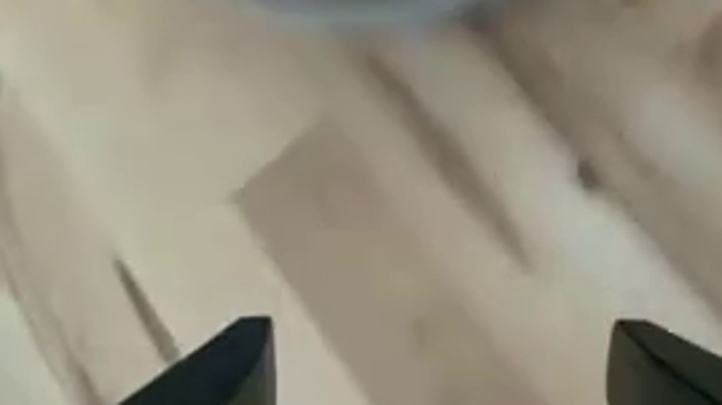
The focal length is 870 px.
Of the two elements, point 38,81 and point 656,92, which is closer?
point 656,92

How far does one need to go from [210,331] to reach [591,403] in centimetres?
12.2

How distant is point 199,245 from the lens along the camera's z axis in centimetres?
29.0

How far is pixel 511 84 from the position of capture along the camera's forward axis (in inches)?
10.50

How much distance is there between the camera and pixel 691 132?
24.8cm

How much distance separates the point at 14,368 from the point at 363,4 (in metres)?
0.183

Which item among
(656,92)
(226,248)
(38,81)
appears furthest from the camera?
(38,81)

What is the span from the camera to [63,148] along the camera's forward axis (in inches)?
12.35

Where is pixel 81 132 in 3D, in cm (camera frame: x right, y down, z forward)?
(-10.0, -2.5, 31.3)

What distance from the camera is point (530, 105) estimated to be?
0.264 metres

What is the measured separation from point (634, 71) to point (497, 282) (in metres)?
0.074

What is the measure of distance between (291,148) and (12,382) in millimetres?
129

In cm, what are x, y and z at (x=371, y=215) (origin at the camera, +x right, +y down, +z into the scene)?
(0.3, 0.4, 27.3)

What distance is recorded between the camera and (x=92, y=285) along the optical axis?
11.81 inches

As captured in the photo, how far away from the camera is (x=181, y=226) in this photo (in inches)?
11.56

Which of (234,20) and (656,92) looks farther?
(234,20)

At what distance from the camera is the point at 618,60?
25.8 cm

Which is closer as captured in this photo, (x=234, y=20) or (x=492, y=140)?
(x=492, y=140)

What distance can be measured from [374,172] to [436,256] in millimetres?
33

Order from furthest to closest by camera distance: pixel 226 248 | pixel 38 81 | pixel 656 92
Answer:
pixel 38 81 > pixel 226 248 > pixel 656 92

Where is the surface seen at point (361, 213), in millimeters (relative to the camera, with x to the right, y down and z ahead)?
(0, 3, 275)

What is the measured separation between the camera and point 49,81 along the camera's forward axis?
12.62 inches
